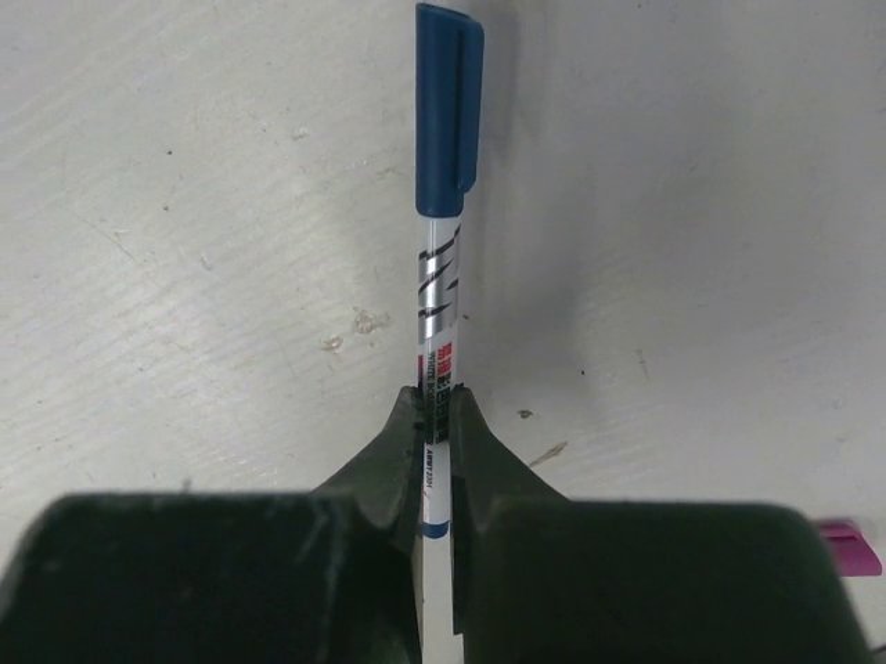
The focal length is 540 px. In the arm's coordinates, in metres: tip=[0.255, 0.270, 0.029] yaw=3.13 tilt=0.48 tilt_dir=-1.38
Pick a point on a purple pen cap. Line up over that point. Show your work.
Purple pen cap: at (856, 559)
Spot straight below the gripper: (443, 382)
Offset right in the picture: about 0.124 m
Offset up in the picture: about -0.050 m
Picture right, in the arm's axes = (cos(yaw), sin(yaw)) = (cos(3.13), sin(3.13)) = (-1.000, 0.012)
Picture up, in the arm's axes = (-sin(yaw), cos(yaw)) = (-0.012, -1.000)
Move = offset right * picture right + offset up * picture up = 0.124 * (-1.000, 0.012) + (-0.050) * (-0.012, -1.000) = (-0.123, 0.051) m
Goal = tip + move = (0.255, 0.270) + (-0.123, 0.051) = (0.132, 0.321) m
Distance to move = sqrt((-0.123)^2 + 0.051^2) = 0.133 m
Lined up already (within 0.02 m)? 0.133 >= 0.02, so no
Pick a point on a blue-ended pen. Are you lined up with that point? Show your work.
Blue-ended pen: at (447, 35)
Spot straight below the gripper: (443, 382)
Offset right in the picture: about 0.003 m
Offset up in the picture: about 0.088 m
Picture right, in the arm's axes = (cos(yaw), sin(yaw)) = (cos(3.13), sin(3.13)) = (-1.000, 0.012)
Picture up, in the arm's axes = (-sin(yaw), cos(yaw)) = (-0.012, -1.000)
Move = offset right * picture right + offset up * picture up = 0.003 * (-1.000, 0.012) + 0.088 * (-0.012, -1.000) = (-0.004, -0.088) m
Goal = tip + move = (0.255, 0.270) + (-0.004, -0.088) = (0.251, 0.182) m
Distance to move = sqrt((-0.004)^2 + (-0.088)^2) = 0.088 m
Lined up (within 0.02 m)? 0.088 >= 0.02, so no
